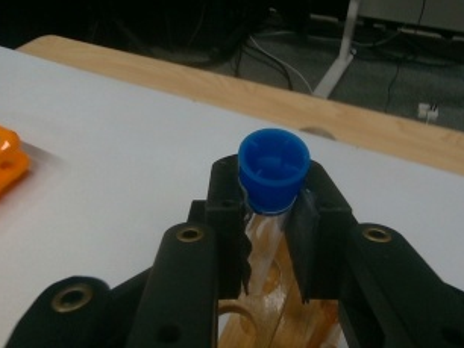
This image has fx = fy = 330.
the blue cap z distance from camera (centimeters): 9
